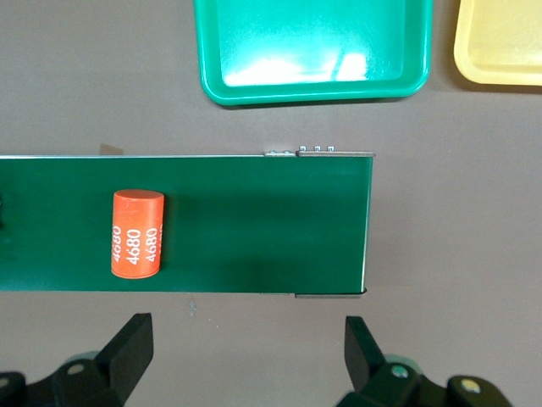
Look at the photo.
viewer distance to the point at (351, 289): 36.3 centimetres
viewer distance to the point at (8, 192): 34.3 centimetres
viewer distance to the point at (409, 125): 39.2 centimetres
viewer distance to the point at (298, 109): 39.0 centimetres
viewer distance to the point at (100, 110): 39.3 centimetres
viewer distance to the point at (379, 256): 42.7 centimetres
